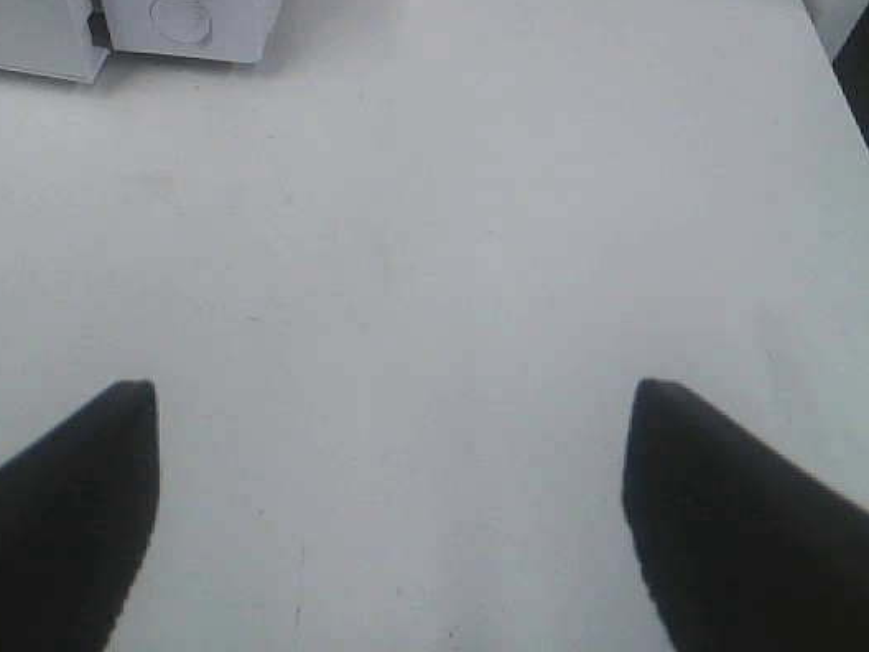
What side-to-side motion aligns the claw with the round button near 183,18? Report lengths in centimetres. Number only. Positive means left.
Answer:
11.9
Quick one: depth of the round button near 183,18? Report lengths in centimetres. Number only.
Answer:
49.4
